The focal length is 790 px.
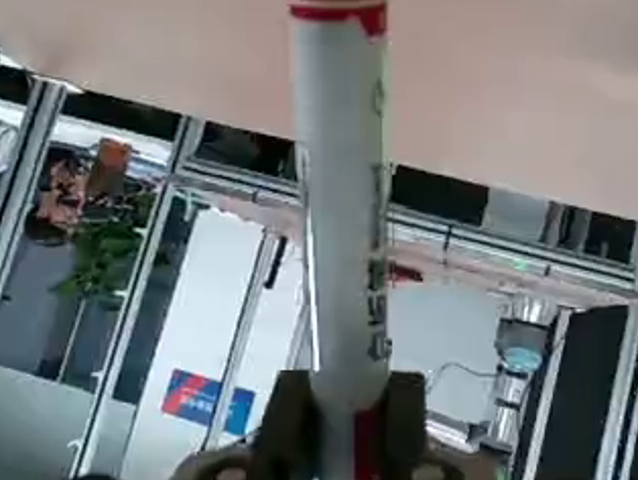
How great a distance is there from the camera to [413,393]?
141 millimetres

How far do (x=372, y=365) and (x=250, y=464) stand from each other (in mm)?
26

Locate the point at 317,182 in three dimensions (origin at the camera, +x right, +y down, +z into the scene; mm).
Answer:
(0, -9, 118)

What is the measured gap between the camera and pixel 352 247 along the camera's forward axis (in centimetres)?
12.2

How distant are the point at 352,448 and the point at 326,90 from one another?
63 mm

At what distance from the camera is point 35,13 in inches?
34.80

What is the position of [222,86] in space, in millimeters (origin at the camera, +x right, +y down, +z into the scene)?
(-122, -197, 1011)

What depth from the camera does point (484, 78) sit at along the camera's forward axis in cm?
66.0

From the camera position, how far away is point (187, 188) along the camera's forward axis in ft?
6.843

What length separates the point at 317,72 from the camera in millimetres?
110

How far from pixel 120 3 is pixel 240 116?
0.470 meters

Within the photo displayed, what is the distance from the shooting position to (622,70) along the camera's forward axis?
542 millimetres

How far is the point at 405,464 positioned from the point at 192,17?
662 mm

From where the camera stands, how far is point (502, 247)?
197.9 centimetres

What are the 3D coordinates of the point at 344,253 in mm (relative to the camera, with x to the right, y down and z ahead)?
(4, 2, 123)

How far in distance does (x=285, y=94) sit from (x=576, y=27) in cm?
49.9

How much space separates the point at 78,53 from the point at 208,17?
41.5cm

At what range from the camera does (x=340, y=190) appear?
11.8cm
